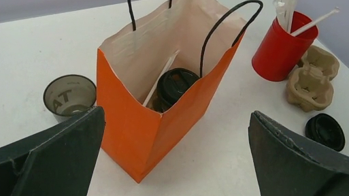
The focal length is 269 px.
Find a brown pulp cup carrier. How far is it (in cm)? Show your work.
Position in the image: (311, 78)
Opposite edges: (293, 70), (333, 90)
Apparent size = √((333 - 293)² + (90 - 70)²) = 45 px
Actual size ≈ 10.5 cm
Distance = focal length · actual size / apparent size = 269 · 10.5 / 45 = 62.8 cm
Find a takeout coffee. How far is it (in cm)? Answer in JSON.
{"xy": [175, 83], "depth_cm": 48.6}
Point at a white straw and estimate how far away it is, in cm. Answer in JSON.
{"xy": [167, 64], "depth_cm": 51.4}
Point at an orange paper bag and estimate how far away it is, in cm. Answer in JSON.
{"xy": [152, 122], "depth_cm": 29.4}
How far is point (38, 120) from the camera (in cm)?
51.6
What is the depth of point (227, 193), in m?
0.504
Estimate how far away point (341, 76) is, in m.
0.770
